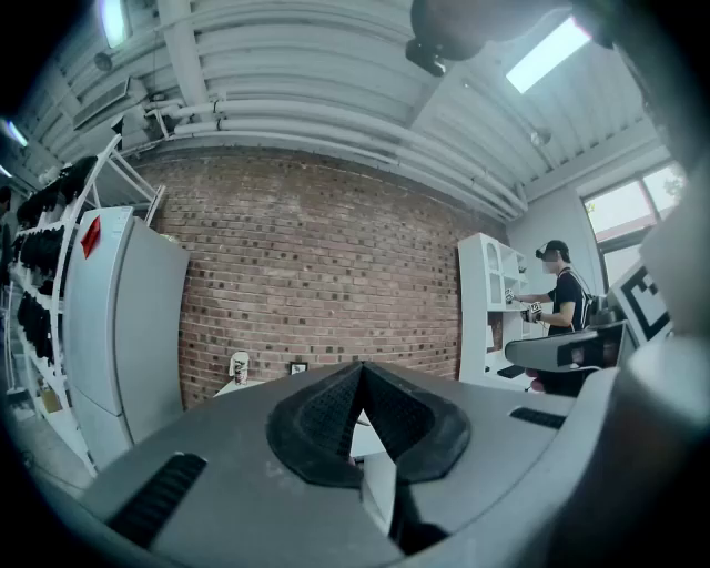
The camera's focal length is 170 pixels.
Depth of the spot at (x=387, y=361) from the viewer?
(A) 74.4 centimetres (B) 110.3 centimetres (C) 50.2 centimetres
(B) 110.3 centimetres
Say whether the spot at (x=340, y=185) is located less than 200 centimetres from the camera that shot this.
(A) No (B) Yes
(B) Yes
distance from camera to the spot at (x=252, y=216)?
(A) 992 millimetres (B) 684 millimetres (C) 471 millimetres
(A) 992 millimetres
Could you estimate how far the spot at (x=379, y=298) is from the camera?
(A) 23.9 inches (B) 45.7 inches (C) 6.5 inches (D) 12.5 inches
(B) 45.7 inches
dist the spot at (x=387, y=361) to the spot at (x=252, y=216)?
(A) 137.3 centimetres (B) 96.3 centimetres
(A) 137.3 centimetres
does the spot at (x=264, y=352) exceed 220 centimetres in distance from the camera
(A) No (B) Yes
(A) No
